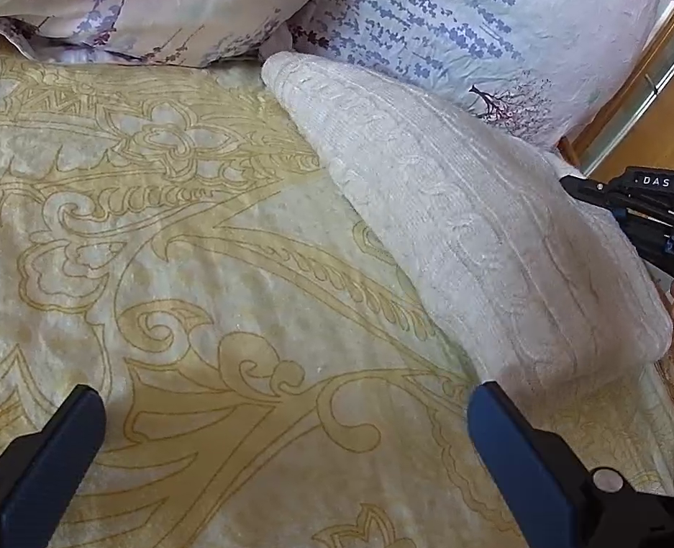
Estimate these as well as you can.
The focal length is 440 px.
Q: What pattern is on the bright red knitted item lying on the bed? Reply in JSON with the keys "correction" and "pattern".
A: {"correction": "The knitted item is off-white, not bright red.", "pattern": "cable knit"}
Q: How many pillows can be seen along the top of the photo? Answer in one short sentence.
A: Two pillows can be seen.
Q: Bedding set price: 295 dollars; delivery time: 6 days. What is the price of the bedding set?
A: 295 dollars
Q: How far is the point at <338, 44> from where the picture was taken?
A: ~301 mm
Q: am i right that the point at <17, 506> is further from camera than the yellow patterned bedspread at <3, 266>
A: Nope
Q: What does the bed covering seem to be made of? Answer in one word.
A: Fabric
